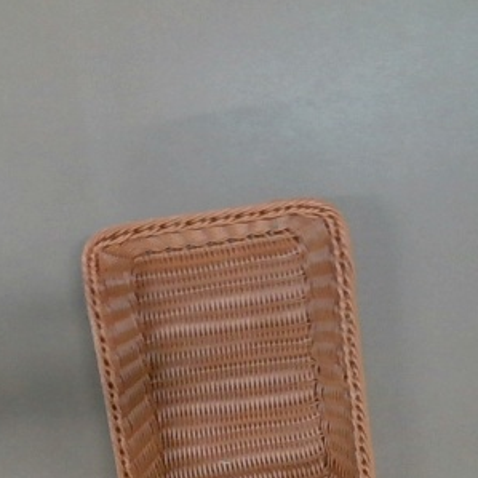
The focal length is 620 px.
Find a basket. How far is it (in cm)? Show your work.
Location: (223, 310)
Edge pixels: (106, 402), (359, 365)
Size in pixels = √((359 − 106)² + (402 − 365)²) = 256 px
True size ≈ 24.3 cm
Distance from the camera = focal length × true size / size in pixels = 620 × 24.3 / 256 = 58.9 cm
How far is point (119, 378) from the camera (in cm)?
60.3
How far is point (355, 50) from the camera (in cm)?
58.7
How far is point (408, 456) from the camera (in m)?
0.65
